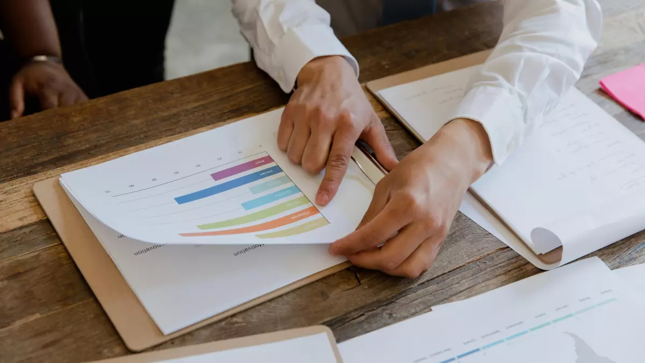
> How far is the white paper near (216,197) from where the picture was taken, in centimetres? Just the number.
77.6
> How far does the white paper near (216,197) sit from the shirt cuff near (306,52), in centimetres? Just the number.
21.7
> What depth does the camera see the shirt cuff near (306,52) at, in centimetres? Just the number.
91.1
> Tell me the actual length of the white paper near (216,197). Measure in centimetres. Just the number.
27.7
